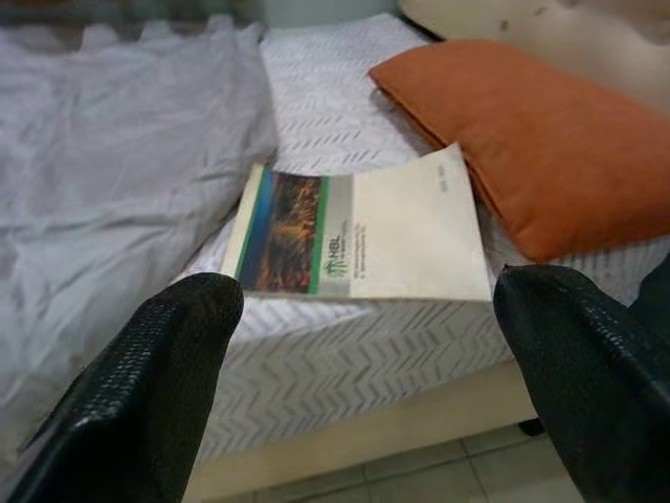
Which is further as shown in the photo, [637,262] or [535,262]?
[637,262]

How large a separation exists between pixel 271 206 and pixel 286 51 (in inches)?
23.13

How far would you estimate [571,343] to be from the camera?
72 millimetres

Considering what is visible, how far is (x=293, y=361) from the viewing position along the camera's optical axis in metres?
0.441

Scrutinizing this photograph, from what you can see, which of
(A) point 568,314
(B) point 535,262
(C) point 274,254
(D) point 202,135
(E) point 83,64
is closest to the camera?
(A) point 568,314

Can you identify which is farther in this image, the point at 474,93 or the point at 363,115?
the point at 363,115

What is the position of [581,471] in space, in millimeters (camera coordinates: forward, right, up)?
(70, 41, -37)

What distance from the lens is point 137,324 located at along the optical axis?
70 millimetres

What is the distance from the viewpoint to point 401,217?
0.507 meters

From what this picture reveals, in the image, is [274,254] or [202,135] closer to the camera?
[274,254]

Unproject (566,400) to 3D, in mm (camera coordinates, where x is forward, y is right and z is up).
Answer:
(73, 40, -26)

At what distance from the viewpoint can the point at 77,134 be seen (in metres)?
0.661

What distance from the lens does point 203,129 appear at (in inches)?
25.98

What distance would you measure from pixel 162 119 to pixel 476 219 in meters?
0.533

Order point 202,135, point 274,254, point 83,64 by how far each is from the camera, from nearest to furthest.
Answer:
point 274,254, point 202,135, point 83,64

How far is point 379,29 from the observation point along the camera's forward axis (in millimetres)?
1032

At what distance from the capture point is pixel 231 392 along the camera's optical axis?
444 mm

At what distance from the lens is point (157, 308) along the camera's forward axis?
7.5 cm

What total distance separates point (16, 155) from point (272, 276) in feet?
1.512

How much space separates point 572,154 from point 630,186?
58 mm

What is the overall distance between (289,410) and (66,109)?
0.643 m

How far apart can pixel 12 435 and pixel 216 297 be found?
1.274 ft

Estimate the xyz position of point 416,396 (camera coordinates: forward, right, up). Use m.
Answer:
(0.543, 0.103, -0.187)
